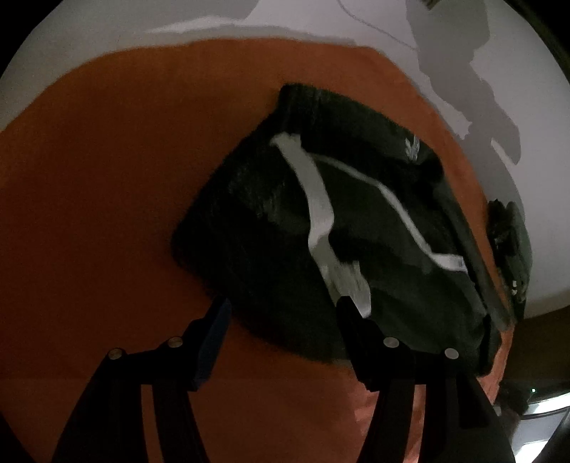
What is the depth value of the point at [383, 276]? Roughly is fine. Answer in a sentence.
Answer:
Its depth is about 254 mm.
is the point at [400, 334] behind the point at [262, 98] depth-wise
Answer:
No
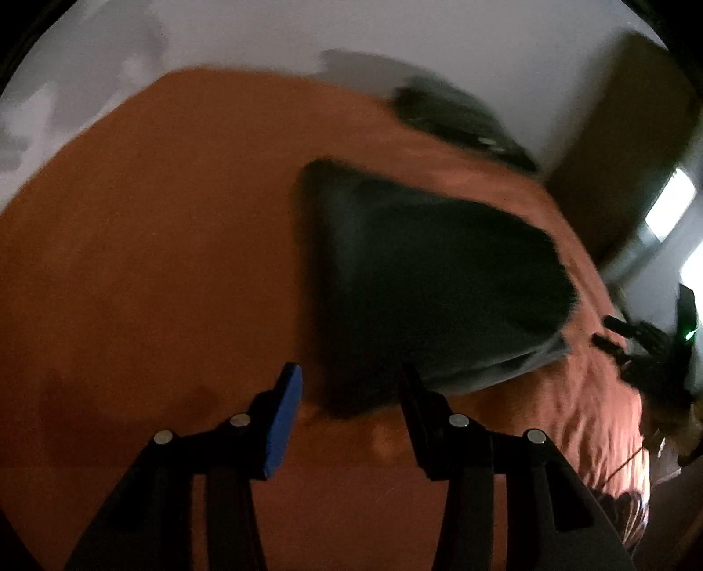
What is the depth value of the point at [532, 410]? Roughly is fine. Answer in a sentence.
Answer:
Its depth is about 240 mm.
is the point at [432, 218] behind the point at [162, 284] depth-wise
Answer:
Yes
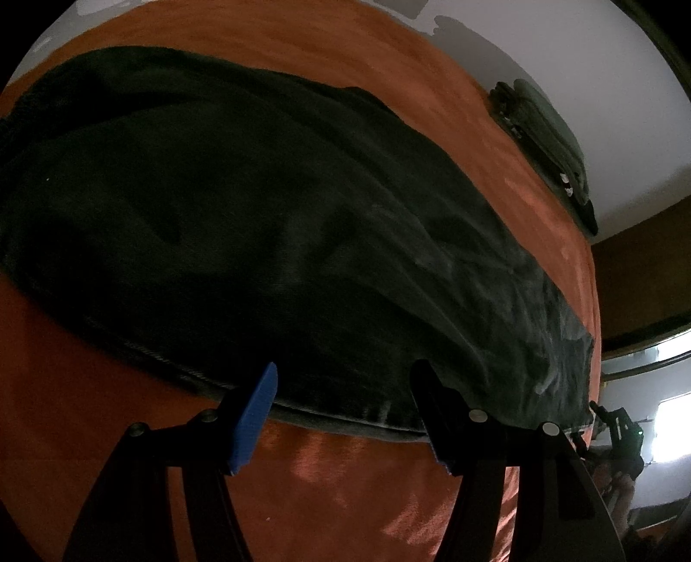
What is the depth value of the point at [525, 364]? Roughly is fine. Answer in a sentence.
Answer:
Its depth is about 276 mm.
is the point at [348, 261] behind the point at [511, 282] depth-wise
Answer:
No
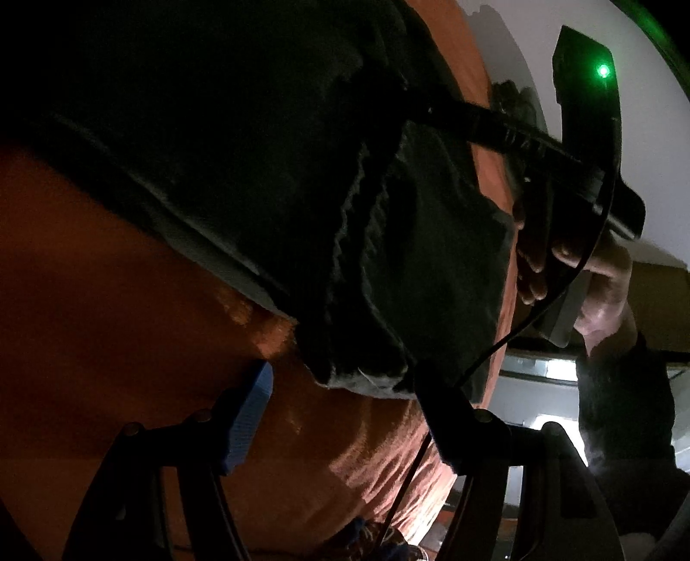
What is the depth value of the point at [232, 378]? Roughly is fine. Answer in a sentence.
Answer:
Its depth is about 107 mm.
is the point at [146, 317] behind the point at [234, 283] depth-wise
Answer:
No
